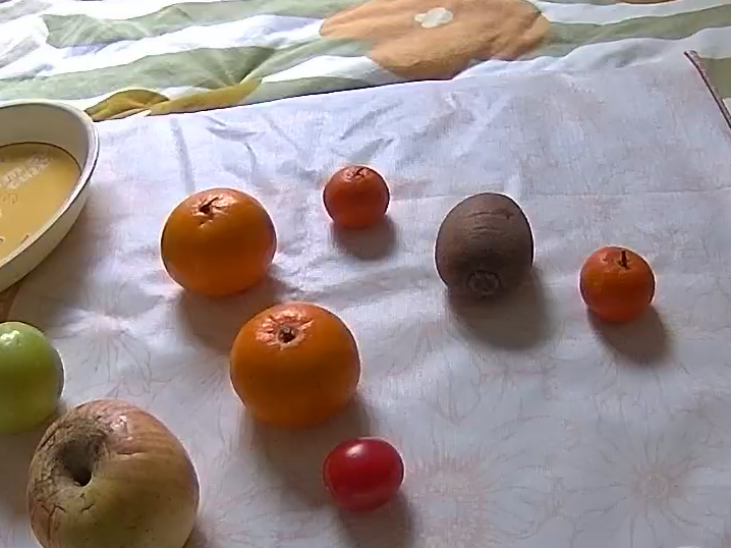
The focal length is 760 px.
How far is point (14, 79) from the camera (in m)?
0.909
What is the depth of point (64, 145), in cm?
47.0
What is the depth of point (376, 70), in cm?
82.8
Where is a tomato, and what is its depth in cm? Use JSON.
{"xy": [361, 470], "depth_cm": 30.9}
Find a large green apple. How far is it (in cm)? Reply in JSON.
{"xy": [10, 373], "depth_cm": 32.2}
